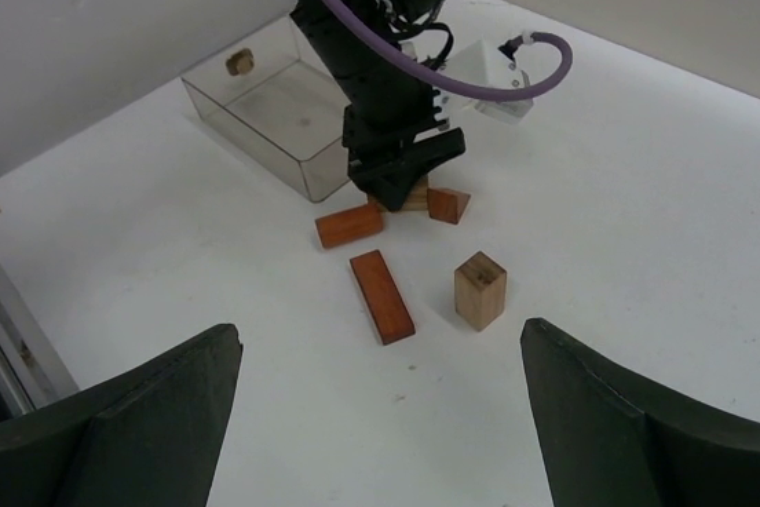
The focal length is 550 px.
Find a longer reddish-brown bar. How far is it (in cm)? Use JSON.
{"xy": [388, 312], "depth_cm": 45.9}
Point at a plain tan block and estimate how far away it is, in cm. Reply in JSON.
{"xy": [481, 278], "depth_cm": 41.5}
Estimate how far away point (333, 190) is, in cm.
56.6
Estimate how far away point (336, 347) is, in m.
0.46
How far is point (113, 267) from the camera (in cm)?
53.5
